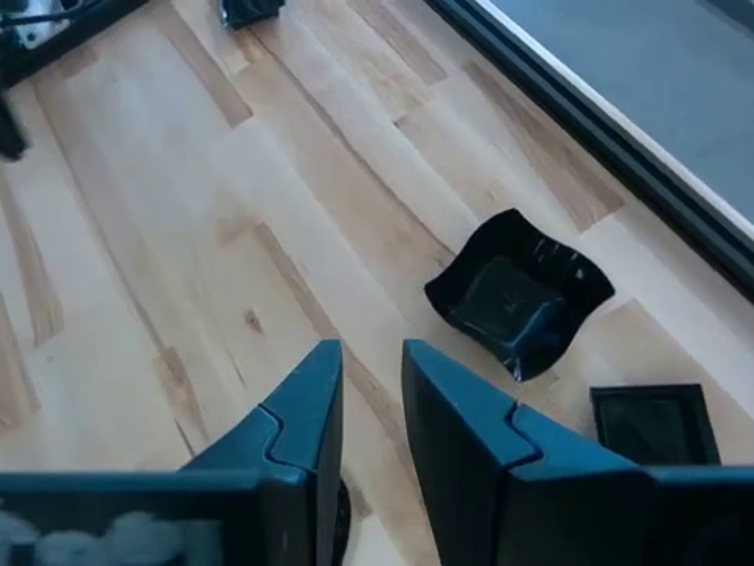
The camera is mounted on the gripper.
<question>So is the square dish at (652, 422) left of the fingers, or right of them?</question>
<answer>Right.</answer>
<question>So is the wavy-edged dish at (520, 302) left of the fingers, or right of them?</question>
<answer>Right.</answer>
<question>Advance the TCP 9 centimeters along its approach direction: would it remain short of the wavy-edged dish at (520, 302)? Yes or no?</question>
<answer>Yes.</answer>
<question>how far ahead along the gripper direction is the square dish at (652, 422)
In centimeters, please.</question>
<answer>15.7 centimeters.</answer>
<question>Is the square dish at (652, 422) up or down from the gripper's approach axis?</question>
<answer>Down.</answer>
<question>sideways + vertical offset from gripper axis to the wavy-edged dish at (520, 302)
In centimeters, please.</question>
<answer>Right by 11.4 centimeters and down by 7.9 centimeters.</answer>
